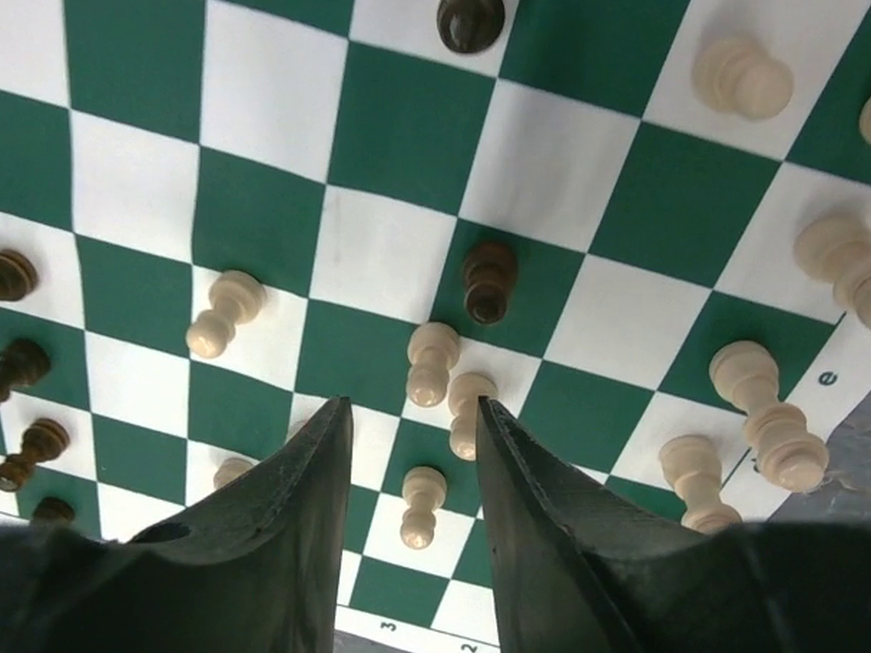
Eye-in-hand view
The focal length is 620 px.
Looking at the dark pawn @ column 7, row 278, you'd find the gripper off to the right in this shot.
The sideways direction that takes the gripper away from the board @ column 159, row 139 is right.
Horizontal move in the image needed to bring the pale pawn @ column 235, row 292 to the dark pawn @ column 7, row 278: left.
